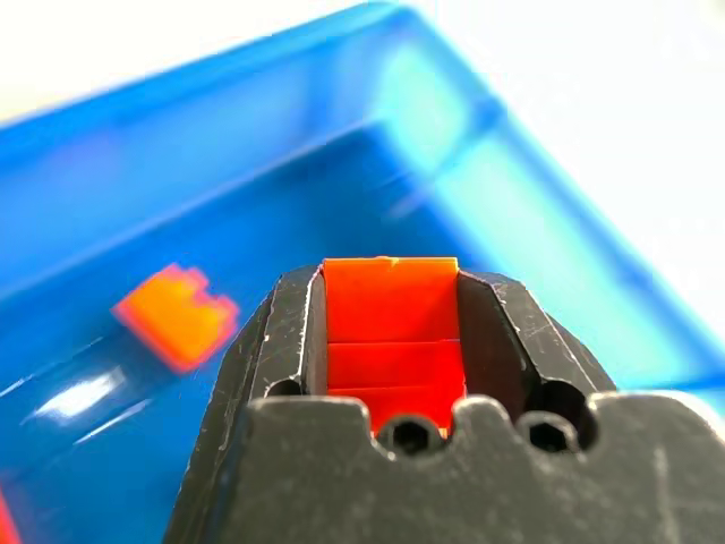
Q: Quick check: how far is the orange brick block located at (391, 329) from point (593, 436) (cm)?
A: 5.2
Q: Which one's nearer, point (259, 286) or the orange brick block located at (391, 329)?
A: orange brick block located at (391, 329)
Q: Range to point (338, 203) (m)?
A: 0.210
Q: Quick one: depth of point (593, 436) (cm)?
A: 5.1
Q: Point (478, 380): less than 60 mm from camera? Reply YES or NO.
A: NO
